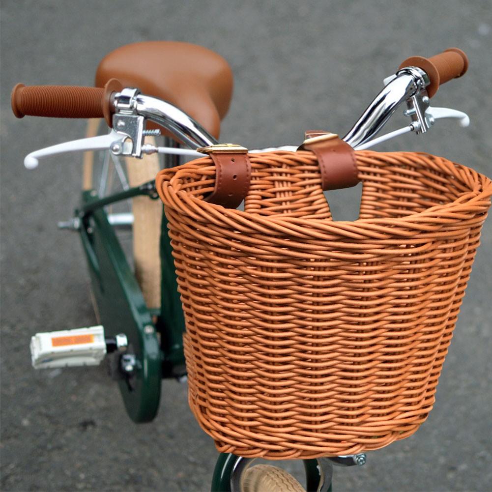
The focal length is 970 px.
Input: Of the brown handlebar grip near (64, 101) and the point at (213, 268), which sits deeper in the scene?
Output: The brown handlebar grip near (64, 101), it's more distant.
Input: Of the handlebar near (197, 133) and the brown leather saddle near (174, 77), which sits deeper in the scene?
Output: The brown leather saddle, it's more distant.
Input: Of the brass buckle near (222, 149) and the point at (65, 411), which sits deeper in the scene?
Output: The point at (65, 411), it's more distant.
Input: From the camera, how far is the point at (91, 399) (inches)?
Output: Approximately 62.9 in.
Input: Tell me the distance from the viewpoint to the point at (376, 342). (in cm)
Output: Maybe 85.7 cm.
